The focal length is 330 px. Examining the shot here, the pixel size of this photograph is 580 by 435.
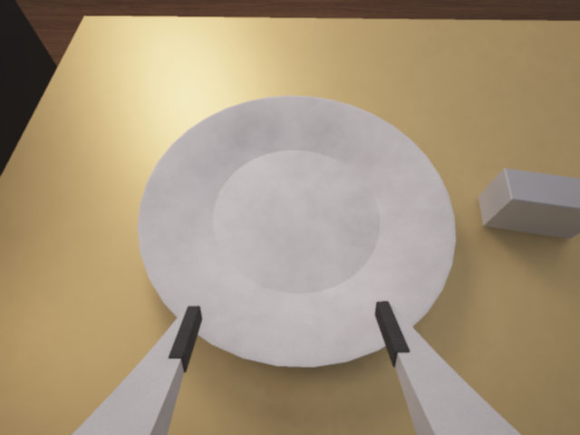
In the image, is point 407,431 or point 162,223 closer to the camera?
point 407,431

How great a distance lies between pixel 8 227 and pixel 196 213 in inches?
5.64

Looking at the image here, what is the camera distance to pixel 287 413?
0.195 metres

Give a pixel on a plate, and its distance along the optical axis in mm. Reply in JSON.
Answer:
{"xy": [295, 229], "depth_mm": 254}

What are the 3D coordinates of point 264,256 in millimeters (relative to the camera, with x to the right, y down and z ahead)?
(-19, 28, 242)

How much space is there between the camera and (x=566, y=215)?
0.779 ft

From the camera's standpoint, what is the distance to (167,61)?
36.3cm

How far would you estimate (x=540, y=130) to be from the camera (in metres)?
0.324

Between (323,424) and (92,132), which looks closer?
(323,424)

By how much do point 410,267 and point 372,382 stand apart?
0.079 metres

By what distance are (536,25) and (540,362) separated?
0.426 metres

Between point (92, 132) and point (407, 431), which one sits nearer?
point (407, 431)

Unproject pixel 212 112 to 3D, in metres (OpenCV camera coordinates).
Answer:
(-0.076, -0.102, 0.324)

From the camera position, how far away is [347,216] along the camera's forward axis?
0.262m

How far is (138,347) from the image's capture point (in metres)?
0.211

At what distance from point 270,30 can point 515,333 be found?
0.393 meters

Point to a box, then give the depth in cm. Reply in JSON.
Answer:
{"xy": [532, 203], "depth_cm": 23.2}

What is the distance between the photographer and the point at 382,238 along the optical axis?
0.251 meters

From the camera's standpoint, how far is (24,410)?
0.192 metres
